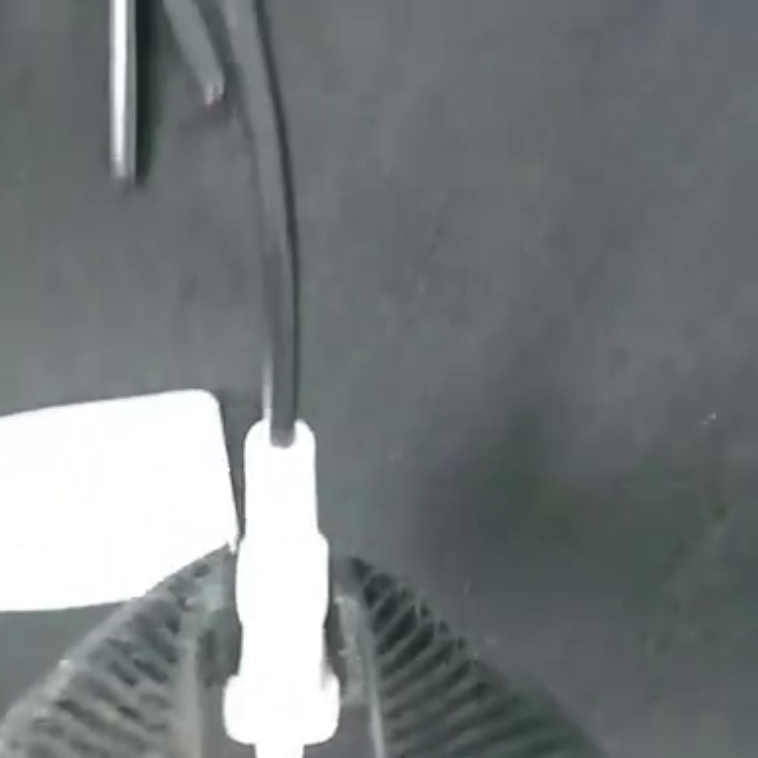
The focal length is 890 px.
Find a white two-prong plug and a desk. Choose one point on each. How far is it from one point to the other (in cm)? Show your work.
White two-prong plug: at (277, 615), depth ≈ 12.0 cm
Desk: at (649, 297), depth ≈ 16.0 cm
Gap across the image ≈ 8.1 cm
Depth gap = 16.0 − 12.0 = 4.0 cm
Straight-line distance = √(gap across the image² + depth gap²) = √(8.1² + 4.0²) = 9.0 cm
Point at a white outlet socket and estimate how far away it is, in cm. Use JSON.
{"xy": [69, 499], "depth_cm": 16.5}
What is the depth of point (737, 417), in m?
0.17
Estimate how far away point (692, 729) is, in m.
0.18
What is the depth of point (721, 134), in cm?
15.3
